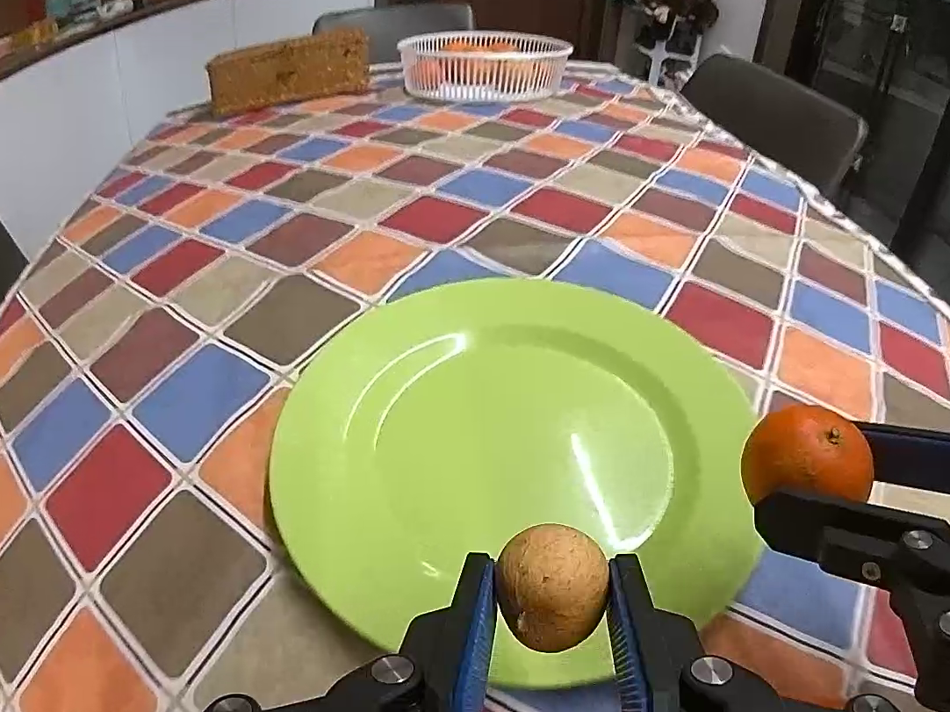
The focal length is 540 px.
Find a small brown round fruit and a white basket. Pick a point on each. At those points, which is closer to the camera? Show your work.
Small brown round fruit: pixel (555, 587), depth ~ 10.8 cm
White basket: pixel (484, 65), depth ~ 60.7 cm
Depths: 10.8 < 60.7
Closer: small brown round fruit
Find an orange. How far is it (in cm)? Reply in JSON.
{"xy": [808, 462], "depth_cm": 13.4}
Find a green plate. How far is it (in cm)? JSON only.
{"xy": [485, 398], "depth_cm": 26.1}
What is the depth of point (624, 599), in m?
0.10
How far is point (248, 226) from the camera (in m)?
0.37
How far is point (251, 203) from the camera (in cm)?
40.3
